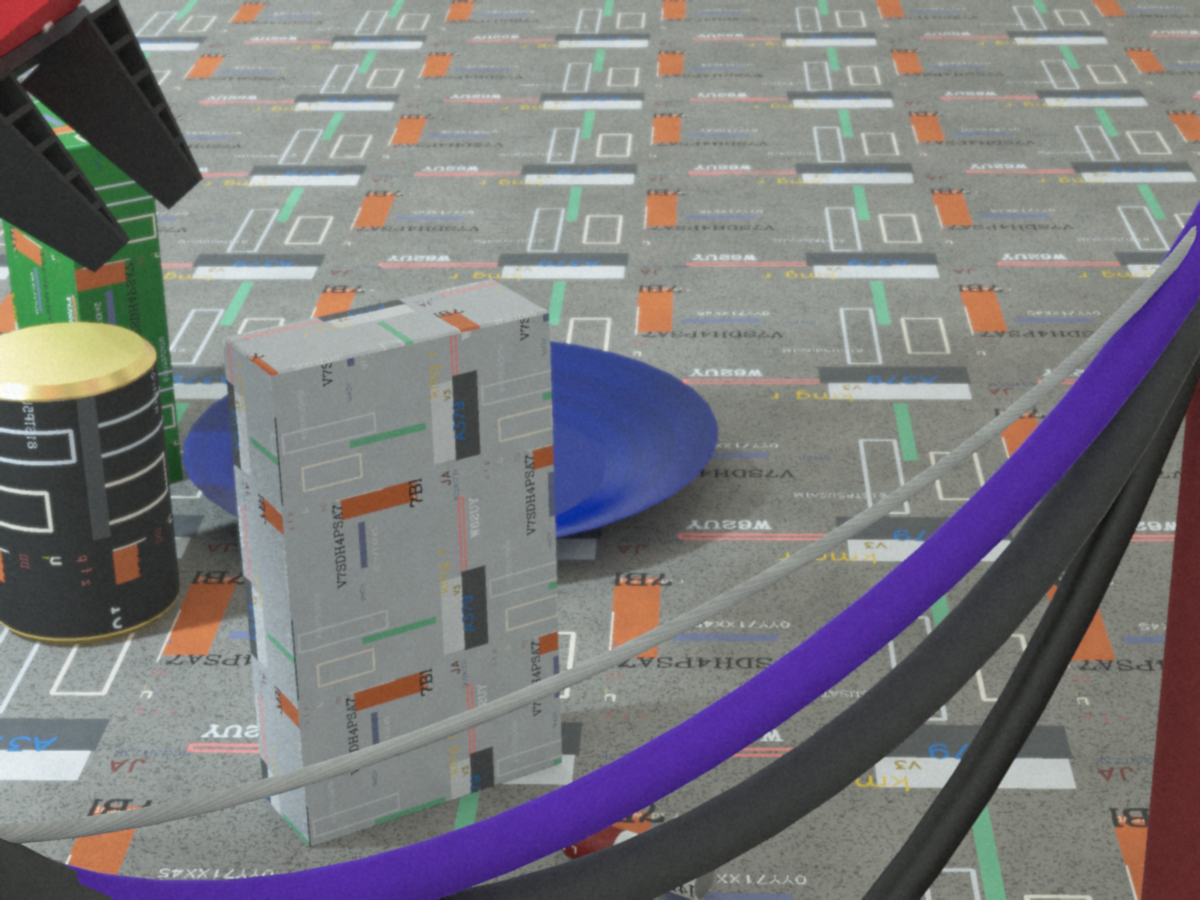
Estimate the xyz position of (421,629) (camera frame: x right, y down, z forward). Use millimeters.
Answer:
(-59, 59, 763)

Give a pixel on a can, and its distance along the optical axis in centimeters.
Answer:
(83, 485), 87.3 centimeters

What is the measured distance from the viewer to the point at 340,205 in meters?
1.41

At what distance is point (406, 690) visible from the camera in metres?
0.77

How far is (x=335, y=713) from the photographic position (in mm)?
756

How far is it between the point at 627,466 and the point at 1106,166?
1.832 feet

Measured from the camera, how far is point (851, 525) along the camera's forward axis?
43.2cm

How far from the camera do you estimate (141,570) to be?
900 mm

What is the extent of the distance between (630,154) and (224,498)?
1.945 ft

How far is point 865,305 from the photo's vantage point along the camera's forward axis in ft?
4.05

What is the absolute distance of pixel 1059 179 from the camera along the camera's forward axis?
143.4 centimetres

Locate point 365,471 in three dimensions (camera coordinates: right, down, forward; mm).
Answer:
(-74, 7, 730)

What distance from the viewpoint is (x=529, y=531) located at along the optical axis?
773 mm

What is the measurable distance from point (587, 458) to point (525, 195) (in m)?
0.41

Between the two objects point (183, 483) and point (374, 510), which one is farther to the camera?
point (183, 483)

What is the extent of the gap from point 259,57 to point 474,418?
106.9 cm

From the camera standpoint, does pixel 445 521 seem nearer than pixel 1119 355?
No

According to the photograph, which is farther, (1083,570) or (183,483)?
(183,483)
